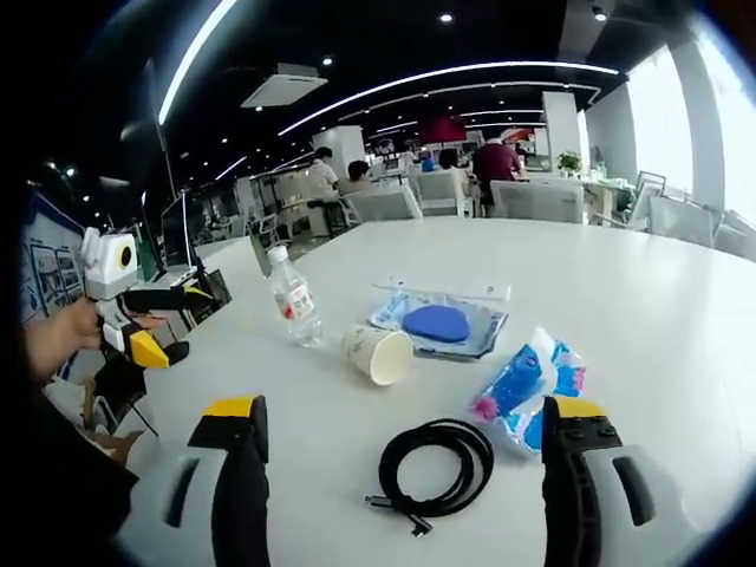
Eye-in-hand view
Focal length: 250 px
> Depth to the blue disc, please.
~39.2 centimeters.
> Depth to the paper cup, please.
~29.8 centimeters.
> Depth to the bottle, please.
~36.8 centimeters.
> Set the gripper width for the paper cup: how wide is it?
~6.6 centimeters.
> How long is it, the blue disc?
~10.6 centimeters.
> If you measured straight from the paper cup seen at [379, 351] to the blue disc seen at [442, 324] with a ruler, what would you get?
~13.2 centimeters.
